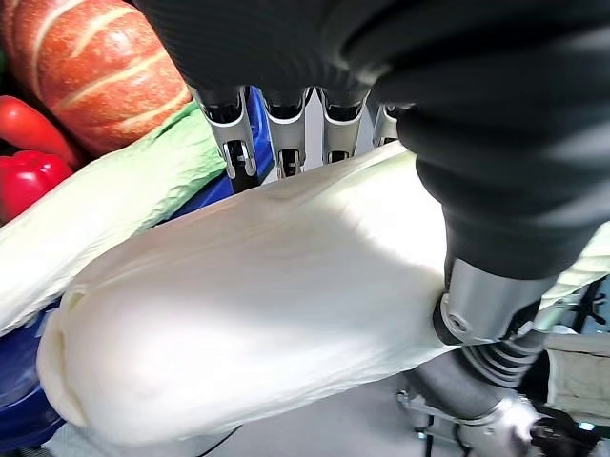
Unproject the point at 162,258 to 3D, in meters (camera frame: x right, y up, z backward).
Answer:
(-0.052, -0.004, -0.105)

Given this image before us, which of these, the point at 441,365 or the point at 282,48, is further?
the point at 441,365

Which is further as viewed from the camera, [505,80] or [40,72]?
[40,72]

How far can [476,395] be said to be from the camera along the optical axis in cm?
18.5

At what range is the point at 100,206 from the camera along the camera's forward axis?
25.6cm

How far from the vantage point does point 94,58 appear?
0.872 feet

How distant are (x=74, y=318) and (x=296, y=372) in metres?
0.08

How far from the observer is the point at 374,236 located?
0.11m

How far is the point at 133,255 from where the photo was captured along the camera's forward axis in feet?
0.36

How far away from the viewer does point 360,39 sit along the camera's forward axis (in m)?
0.05

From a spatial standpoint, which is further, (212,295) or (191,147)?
(191,147)

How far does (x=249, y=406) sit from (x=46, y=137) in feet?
1.15

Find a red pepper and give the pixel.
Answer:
[29,175]

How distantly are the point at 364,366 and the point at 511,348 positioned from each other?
0.433ft

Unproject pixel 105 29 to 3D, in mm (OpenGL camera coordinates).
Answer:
(-183, 193, -265)

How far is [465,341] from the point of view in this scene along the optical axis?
9.8cm

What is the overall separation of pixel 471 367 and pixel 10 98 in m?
0.44

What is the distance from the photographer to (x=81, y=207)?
251mm
